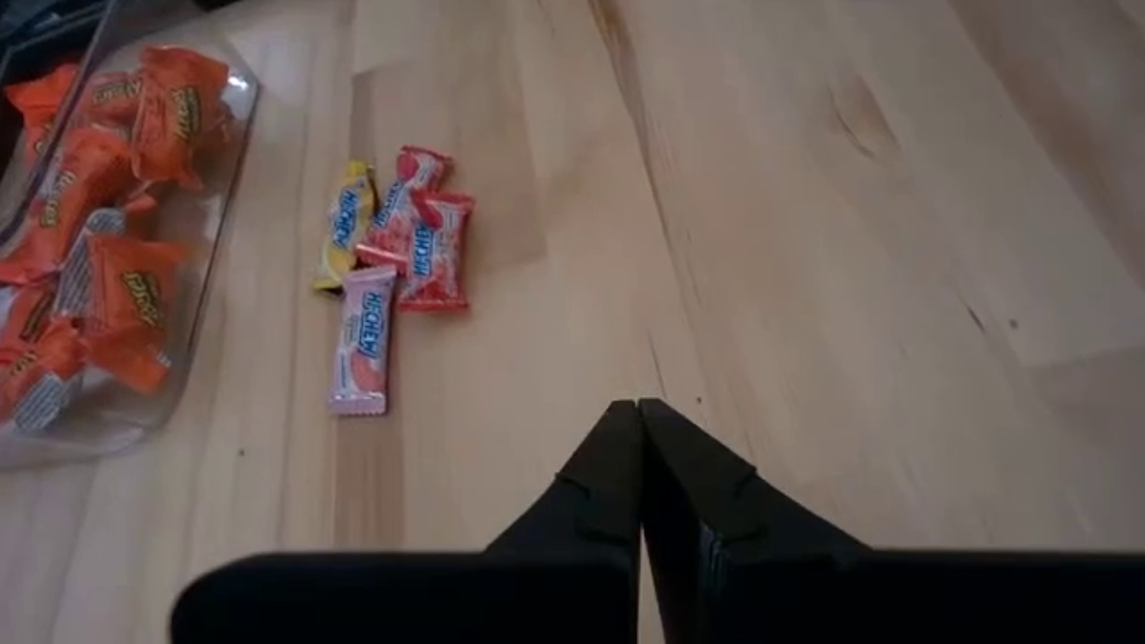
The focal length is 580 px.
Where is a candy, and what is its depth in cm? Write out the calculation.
Location: (360, 392)
Opposite edges: (341, 339), (387, 342)
Span in the image = sqrt((387 - 341)^2 + (342 - 339)^2) = 46 px
Physical span ≈ 1.9 cm
Depth = focal length * physical span / span in the image = 580 * 1.9 / 46 = 24.0 cm
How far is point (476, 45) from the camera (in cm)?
30.0
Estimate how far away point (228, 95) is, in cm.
30.8
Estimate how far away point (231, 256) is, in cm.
27.9
